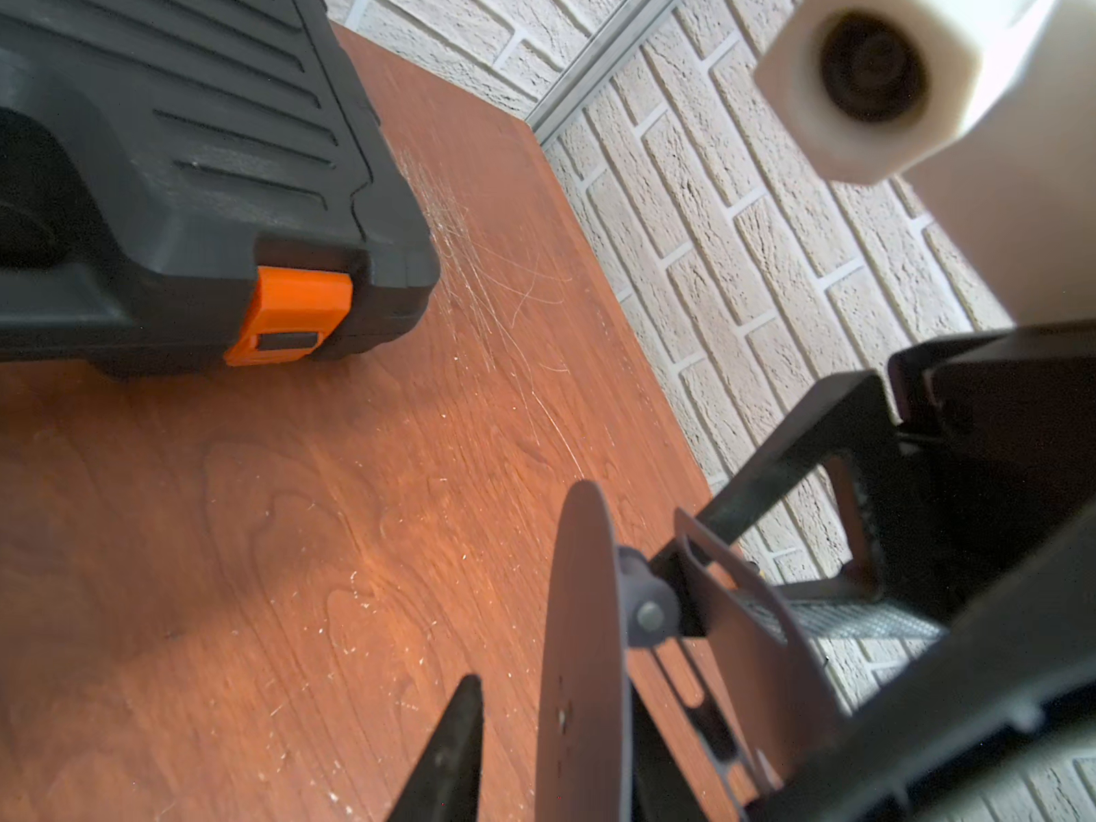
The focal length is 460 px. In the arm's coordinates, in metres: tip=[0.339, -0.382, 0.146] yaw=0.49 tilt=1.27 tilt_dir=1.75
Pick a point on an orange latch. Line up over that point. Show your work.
Orange latch: pixel (303, 301)
Spot straight below the gripper: (298, 741)
Gap right in the image ≈ -0.064 m
Gap up in the image ≈ 0.120 m
Image right, in the arm's axes = (cos(yaw), sin(yaw)) = (cos(0.49), sin(0.49)) = (0.882, 0.471)
Image up, in the arm's axes = (-sin(yaw), cos(yaw)) = (-0.471, 0.882)
Move = gap right × image right + gap up × image up = -0.064 × (0.882, 0.471) + 0.120 × (-0.471, 0.882) = (-0.113, 0.076) m
Target = tip + move = (0.339, -0.382) + (-0.113, 0.076) = (0.226, -0.306) m
Length of the move = √((-0.113)² + 0.076²) = 0.136 m
Lined up already (within 0.02 m)? 0.136 ≥ 0.02, so no
